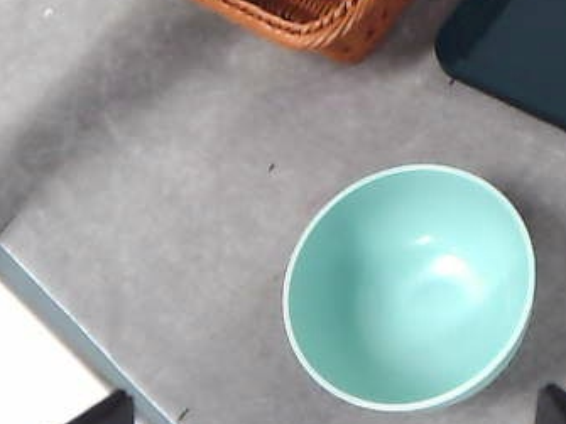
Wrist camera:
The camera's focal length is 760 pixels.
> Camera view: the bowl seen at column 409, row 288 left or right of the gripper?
Right.
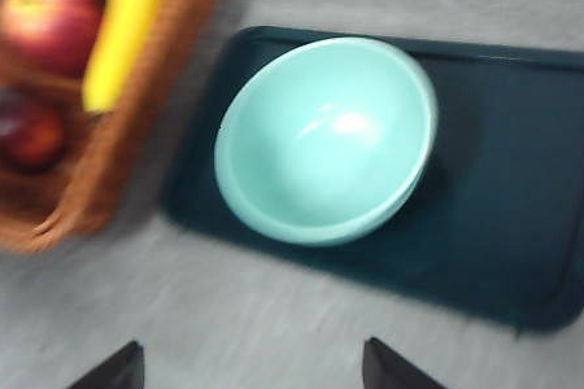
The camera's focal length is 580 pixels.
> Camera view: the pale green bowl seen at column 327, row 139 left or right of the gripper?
Right.
